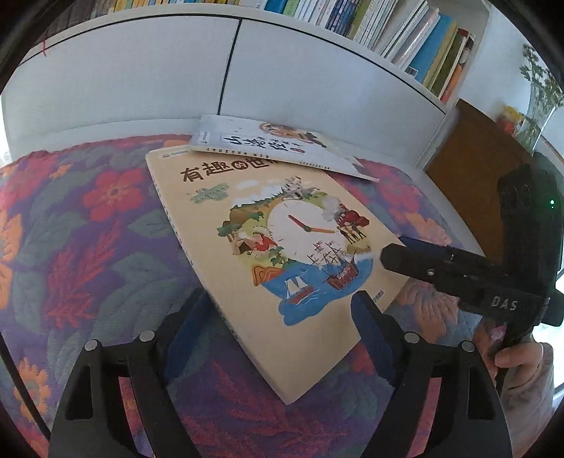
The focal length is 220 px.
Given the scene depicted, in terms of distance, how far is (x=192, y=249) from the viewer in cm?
12.5

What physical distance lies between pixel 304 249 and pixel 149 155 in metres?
0.17

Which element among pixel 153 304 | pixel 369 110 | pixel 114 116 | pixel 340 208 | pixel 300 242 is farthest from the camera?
pixel 369 110

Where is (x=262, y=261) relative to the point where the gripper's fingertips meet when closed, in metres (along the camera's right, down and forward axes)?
(-0.011, -0.019, 0.003)

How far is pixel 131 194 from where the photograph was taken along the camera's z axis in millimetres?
144

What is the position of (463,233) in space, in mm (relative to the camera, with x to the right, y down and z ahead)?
(356, -4, 310)

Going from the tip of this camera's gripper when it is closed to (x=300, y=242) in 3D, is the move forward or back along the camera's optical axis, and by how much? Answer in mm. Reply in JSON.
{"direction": "forward", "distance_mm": 21}

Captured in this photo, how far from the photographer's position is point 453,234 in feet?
0.90

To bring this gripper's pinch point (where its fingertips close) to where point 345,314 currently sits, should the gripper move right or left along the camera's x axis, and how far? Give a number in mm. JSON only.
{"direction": "right", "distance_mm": 42}

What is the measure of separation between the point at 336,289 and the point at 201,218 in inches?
4.02

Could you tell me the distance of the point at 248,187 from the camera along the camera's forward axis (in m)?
0.17

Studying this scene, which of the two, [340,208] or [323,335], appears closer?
[323,335]

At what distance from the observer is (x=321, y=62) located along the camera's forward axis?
0.26 meters

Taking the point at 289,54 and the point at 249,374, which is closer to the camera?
the point at 249,374

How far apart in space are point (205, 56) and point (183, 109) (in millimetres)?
92

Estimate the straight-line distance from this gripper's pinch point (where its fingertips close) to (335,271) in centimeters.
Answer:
4.3

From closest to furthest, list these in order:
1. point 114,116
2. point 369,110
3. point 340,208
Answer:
point 340,208
point 114,116
point 369,110

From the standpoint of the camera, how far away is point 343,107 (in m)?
0.33

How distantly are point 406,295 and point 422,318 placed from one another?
0.03 m

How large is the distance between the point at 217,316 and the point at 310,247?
7.9 cm

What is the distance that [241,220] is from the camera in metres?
0.15

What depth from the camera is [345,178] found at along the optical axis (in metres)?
0.25

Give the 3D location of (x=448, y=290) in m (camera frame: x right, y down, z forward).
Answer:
(0.111, 0.036, 0.107)

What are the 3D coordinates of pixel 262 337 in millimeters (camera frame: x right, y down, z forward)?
(-9, 53, 104)

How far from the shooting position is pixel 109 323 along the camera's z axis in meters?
0.08

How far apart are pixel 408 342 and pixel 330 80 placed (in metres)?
0.37

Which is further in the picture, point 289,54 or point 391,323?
point 289,54
